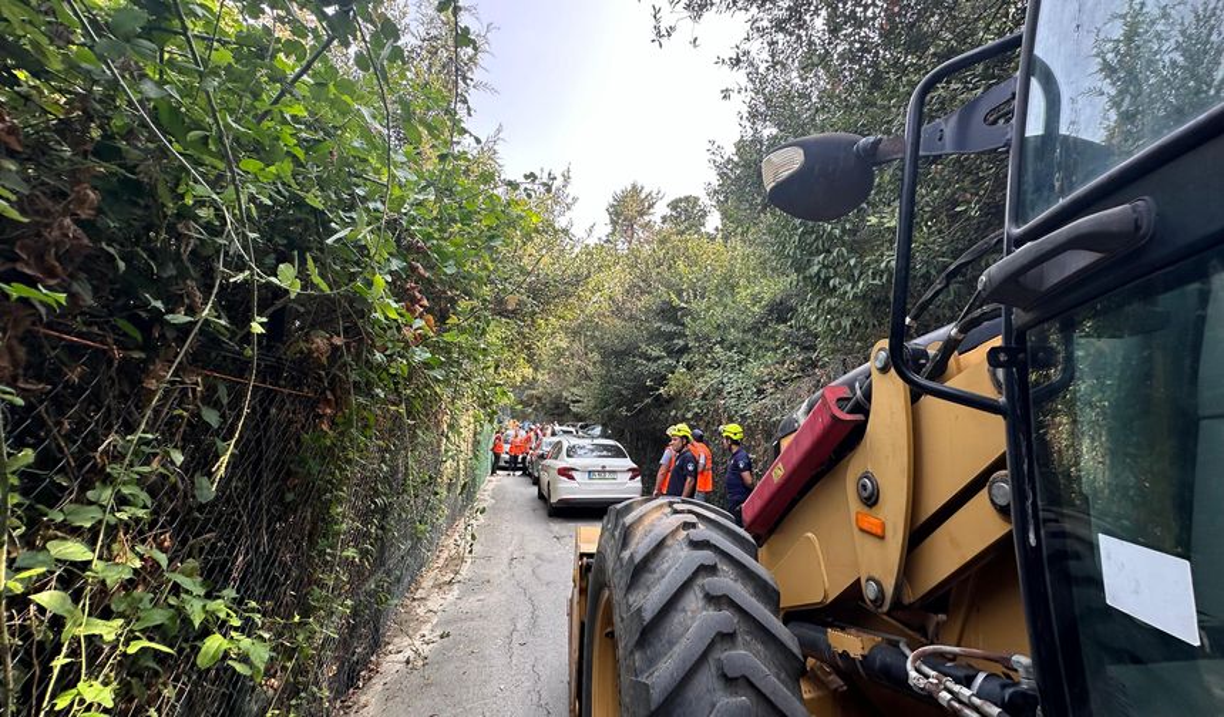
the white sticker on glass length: 0.26 m
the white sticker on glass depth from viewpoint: 1.25 m
